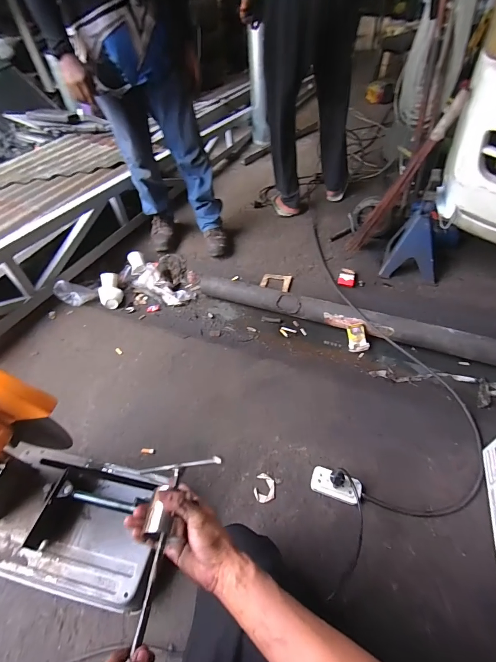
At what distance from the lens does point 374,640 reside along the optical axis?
2.200 ft

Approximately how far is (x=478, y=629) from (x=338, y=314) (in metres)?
0.899

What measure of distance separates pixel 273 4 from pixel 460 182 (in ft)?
3.122

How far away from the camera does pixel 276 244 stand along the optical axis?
165.9 cm

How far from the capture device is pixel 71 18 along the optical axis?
1121 mm

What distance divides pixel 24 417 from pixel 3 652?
52.4cm

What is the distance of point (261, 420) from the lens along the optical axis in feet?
3.265

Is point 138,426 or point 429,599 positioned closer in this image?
point 429,599

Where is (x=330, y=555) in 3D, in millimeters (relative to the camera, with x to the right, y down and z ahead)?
(184, 503, 739)

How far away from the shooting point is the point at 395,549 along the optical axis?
2.497ft

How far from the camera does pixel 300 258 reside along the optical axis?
1546 mm

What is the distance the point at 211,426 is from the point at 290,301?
1.907 feet

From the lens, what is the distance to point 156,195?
153.5 centimetres

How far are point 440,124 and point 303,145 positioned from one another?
1.548 metres

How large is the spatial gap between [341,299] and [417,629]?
94.9 cm

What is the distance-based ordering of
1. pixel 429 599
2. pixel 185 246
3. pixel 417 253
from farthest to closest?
pixel 185 246
pixel 417 253
pixel 429 599

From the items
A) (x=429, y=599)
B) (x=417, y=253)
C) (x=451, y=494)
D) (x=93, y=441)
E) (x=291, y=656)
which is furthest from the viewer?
(x=417, y=253)

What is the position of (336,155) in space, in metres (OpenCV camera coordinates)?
(0.456, -0.907, 1.704)

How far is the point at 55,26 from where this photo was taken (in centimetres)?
105.7

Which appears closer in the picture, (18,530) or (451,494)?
(18,530)

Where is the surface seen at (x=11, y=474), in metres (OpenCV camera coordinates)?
(-0.582, 0.353, 0.813)

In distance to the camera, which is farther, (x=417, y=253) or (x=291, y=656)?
(x=417, y=253)

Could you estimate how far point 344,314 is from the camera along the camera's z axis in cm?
125.2
